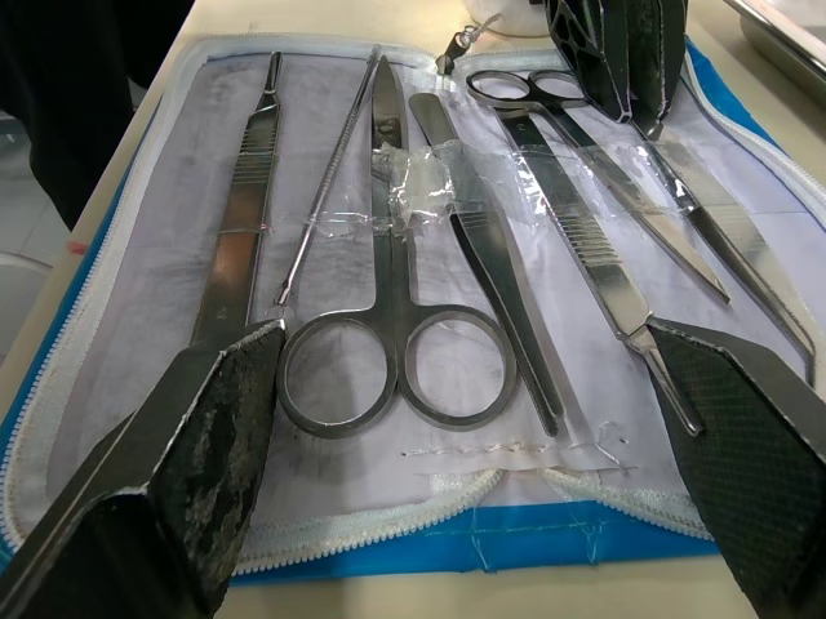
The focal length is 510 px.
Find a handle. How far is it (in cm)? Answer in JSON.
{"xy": [337, 319], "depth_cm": 10.1}
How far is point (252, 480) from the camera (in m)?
0.079
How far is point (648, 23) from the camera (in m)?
0.149
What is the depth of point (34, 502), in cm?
7.6
